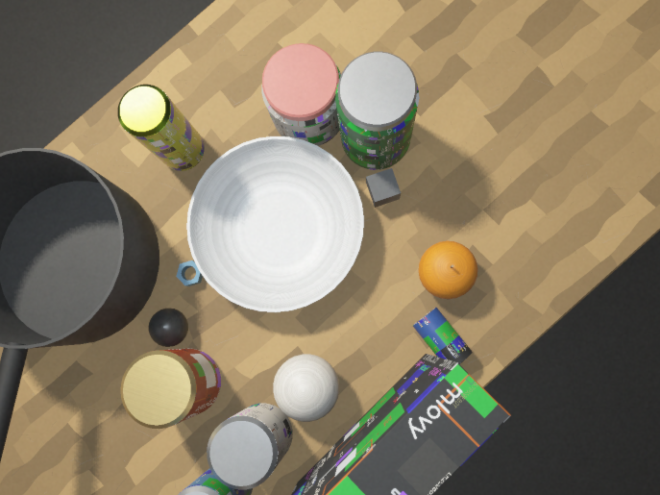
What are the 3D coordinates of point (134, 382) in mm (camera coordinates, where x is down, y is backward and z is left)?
(128, -597, 187)

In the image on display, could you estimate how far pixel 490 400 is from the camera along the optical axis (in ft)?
1.423

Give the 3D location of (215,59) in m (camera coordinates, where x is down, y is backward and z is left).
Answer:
(-0.225, -0.756, 0.136)

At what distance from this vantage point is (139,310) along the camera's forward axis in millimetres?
714

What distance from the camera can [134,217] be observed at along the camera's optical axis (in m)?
0.662

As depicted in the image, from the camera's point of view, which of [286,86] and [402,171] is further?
[402,171]

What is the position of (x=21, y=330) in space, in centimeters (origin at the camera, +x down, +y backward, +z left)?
(9.2, -69.6, 34.3)

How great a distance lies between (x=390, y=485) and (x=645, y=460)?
1240 millimetres

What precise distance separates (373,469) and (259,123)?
44.4 centimetres

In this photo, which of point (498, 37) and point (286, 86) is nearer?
point (286, 86)

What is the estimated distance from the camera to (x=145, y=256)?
2.219 ft

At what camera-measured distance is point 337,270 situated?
683 millimetres

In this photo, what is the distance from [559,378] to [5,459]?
46.32 inches

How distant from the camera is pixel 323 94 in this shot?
0.638m

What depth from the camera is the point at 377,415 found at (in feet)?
1.893

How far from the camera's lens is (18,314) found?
28.43 inches

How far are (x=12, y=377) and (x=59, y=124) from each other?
3.889 feet

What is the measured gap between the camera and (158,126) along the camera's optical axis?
607 mm

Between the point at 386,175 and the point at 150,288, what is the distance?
0.966 feet

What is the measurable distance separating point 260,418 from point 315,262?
192mm
